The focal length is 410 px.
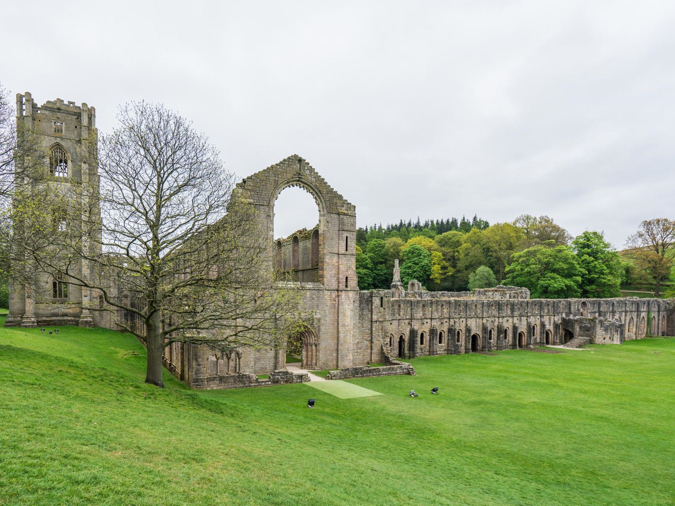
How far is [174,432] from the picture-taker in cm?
1054

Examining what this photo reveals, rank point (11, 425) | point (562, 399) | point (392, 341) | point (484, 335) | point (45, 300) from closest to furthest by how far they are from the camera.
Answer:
point (11, 425), point (45, 300), point (562, 399), point (392, 341), point (484, 335)

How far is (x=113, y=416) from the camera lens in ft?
34.3

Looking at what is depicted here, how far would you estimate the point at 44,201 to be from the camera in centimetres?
1462

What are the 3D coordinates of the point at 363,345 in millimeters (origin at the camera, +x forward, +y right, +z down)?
(31143, 1962, 7103)

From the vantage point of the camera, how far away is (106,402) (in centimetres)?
1180

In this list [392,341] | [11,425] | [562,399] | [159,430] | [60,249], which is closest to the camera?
[11,425]

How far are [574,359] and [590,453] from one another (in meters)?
24.8

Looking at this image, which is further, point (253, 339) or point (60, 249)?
point (253, 339)

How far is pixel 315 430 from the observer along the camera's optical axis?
49.0 feet

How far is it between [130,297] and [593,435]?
38322 millimetres

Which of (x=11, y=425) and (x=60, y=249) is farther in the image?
(x=60, y=249)

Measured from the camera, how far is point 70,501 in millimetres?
5833

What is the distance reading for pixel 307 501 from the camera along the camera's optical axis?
26.5 feet

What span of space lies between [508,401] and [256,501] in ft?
56.4

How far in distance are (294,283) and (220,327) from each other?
7.22m

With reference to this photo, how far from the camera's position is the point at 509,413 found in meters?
19.0

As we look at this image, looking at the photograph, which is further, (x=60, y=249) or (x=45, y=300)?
(x=45, y=300)

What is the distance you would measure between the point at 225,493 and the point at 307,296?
19.7 metres

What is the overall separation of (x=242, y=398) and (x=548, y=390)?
17.4 metres

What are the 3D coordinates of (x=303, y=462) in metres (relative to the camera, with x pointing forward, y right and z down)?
(10.60, -0.92, 5.55)

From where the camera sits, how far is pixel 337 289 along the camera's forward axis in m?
28.2

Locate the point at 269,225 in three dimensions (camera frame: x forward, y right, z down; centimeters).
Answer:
(2575, -432, -171)
